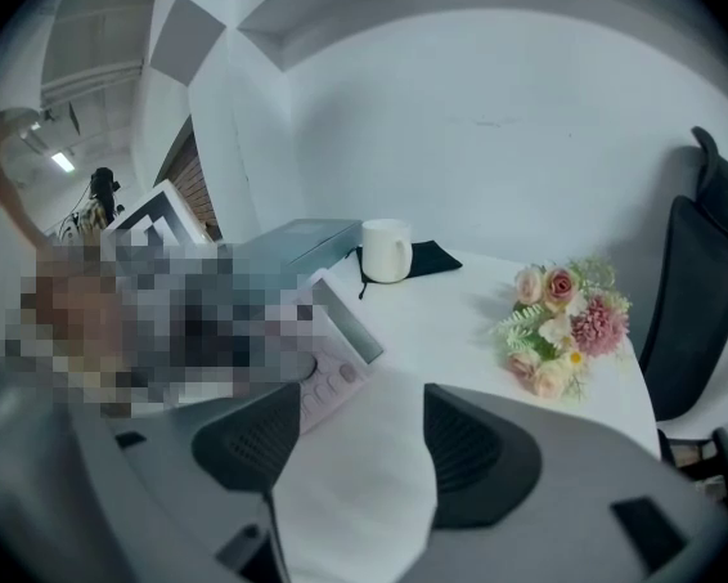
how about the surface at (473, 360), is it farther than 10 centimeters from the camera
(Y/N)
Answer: Y.
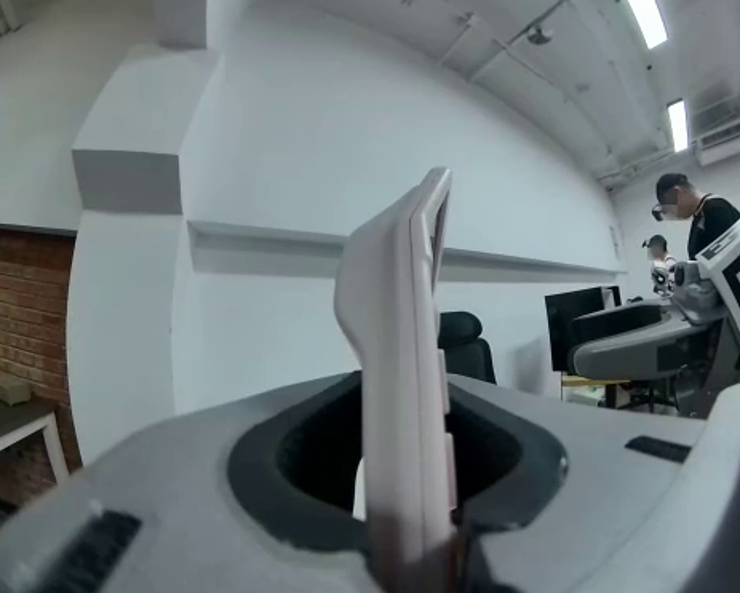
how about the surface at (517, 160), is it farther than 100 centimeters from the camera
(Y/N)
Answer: Y.
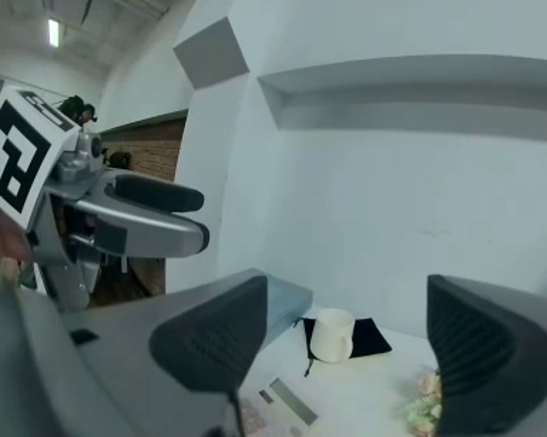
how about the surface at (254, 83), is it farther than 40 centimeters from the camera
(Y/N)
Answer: Y.
